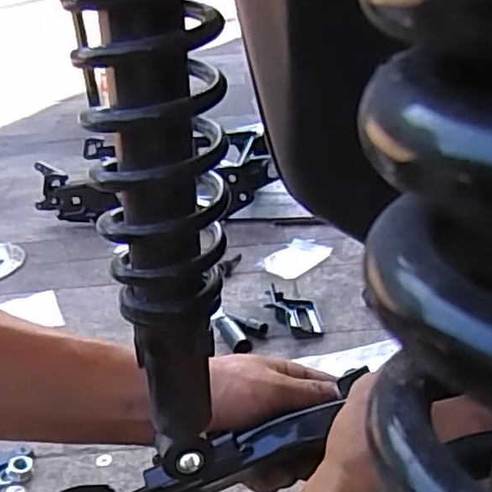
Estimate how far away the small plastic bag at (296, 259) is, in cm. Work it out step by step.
Endpoints: (260, 264), (332, 248)
True span ≈ 12.5 cm
Span in pixels = √((332 − 260)² + (264 − 248)²) = 74 px
Focal length ≈ 650 px
Depth = focal length × true span ÷ span in pixels = 650 × 12.5 ÷ 74 = 109.8 cm
